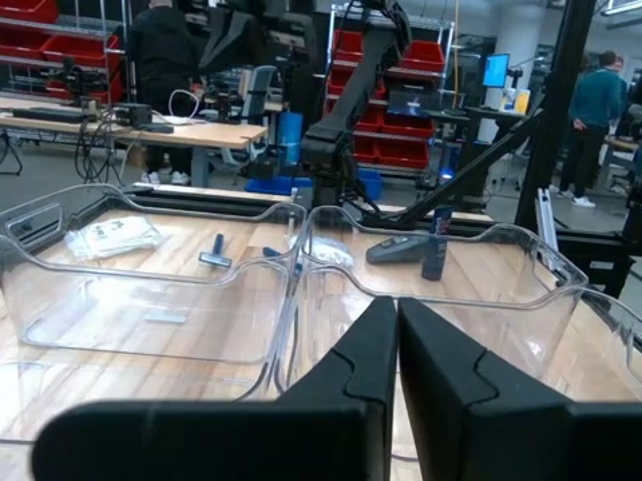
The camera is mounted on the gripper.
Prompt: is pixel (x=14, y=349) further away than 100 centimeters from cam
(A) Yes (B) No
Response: B

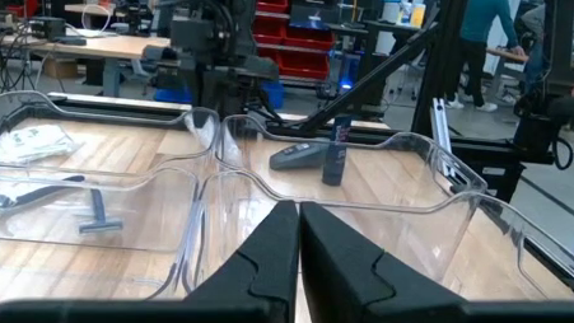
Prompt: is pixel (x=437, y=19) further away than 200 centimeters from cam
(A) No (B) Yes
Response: A

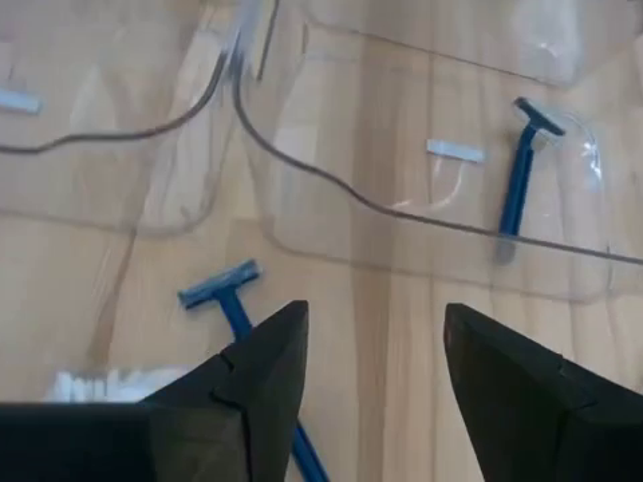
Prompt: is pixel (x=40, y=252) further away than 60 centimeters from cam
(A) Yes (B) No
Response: B

